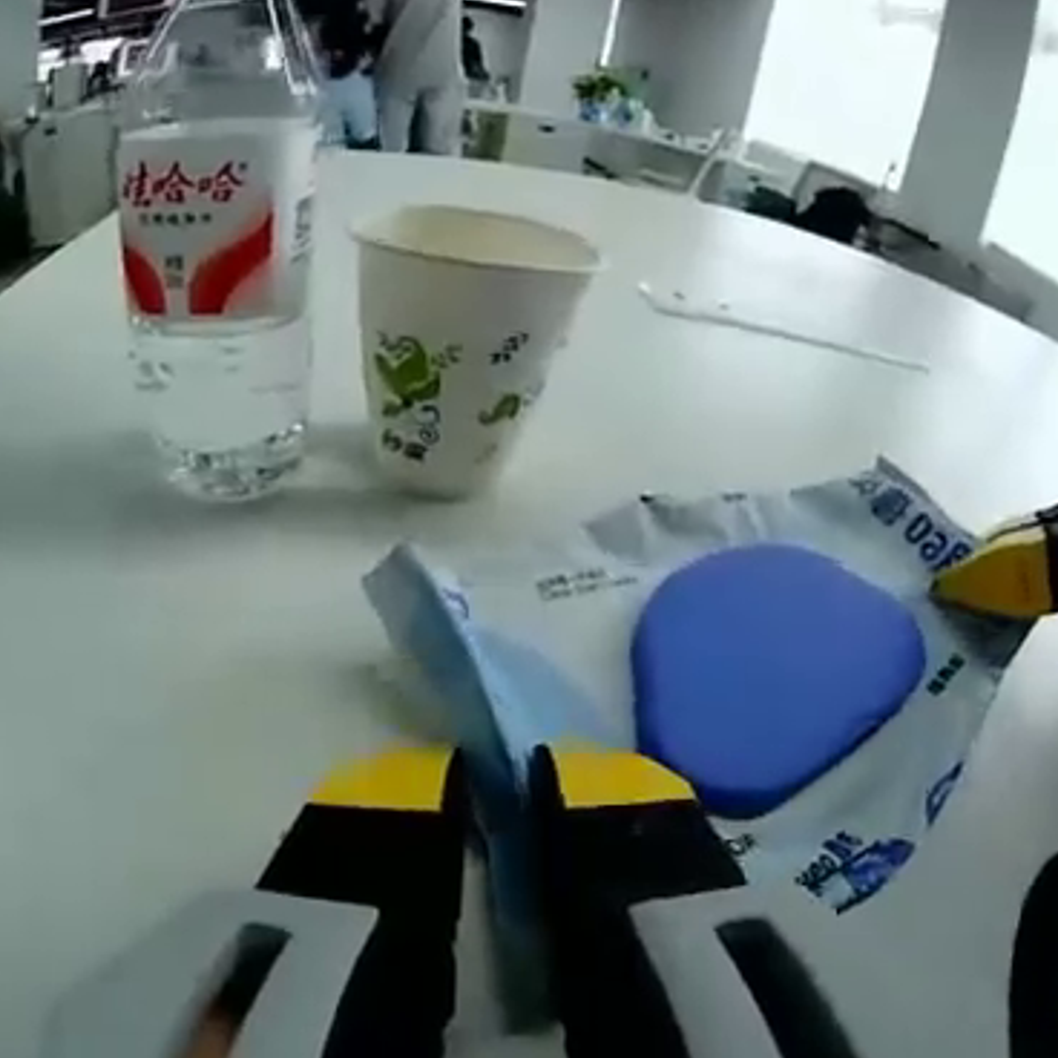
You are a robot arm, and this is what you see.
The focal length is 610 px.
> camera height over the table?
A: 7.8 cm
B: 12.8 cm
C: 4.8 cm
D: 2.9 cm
B
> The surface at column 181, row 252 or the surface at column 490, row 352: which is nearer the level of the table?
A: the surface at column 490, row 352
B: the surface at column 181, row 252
A
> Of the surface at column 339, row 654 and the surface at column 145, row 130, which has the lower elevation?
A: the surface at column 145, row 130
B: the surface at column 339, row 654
B
